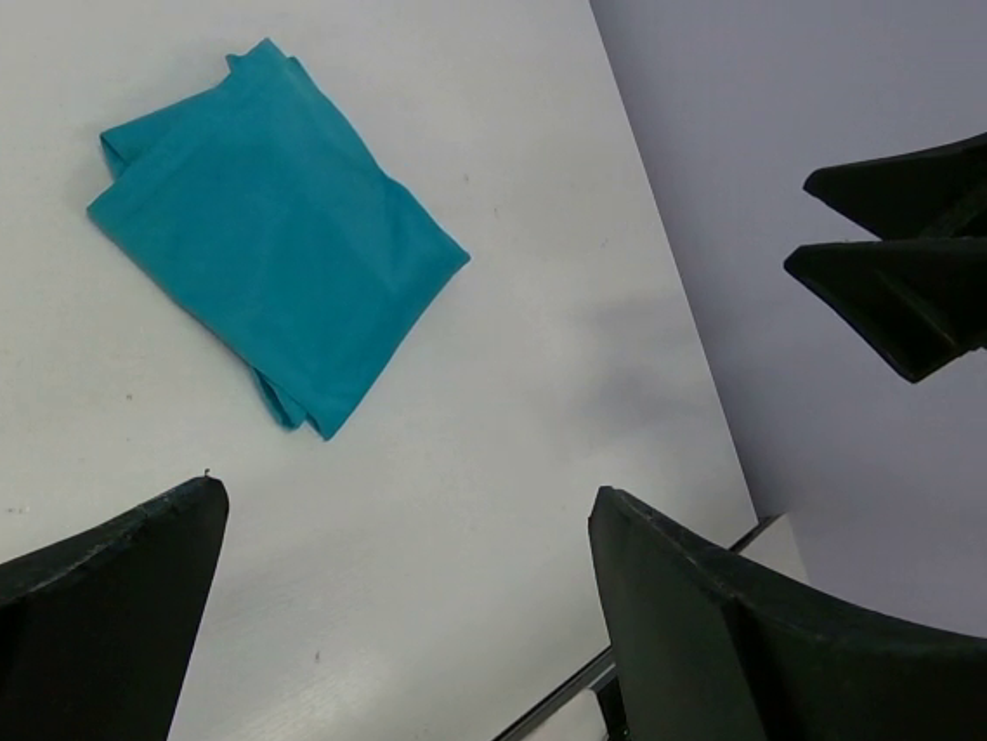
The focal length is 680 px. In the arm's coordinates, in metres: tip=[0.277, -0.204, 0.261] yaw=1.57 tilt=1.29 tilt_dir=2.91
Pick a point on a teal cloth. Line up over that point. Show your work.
Teal cloth: pixel (248, 198)
Going straight down, the gripper lands at: (104, 579)
Offset right in the image ~ 0.034 m
Offset up in the image ~ 0.211 m
Image right, in the arm's axes = (cos(yaw), sin(yaw)) = (cos(1.57), sin(1.57)) = (0.001, 1.000)
Image up, in the arm's axes = (-sin(yaw), cos(yaw)) = (-1.000, 0.001)
Move = offset right * image right + offset up * image up = 0.034 * (0.001, 1.000) + 0.211 * (-1.000, 0.001) = (-0.211, 0.034) m
Goal = tip + move = (0.277, -0.204) + (-0.211, 0.034) = (0.066, -0.170) m
Length of the move = sqrt((-0.211)**2 + 0.034**2) = 0.214 m
Already lined up (within 0.02 m)? 0.214 >= 0.02, so no
